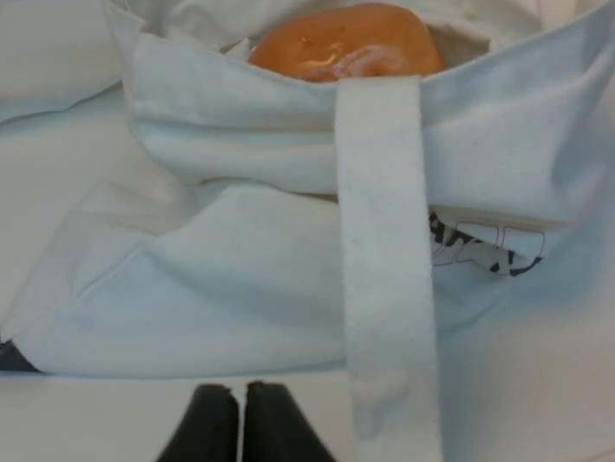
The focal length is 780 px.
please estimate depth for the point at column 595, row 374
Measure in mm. Maybe 298 mm.
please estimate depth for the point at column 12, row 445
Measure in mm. Maybe 270 mm.
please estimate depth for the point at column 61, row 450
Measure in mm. Maybe 270 mm.
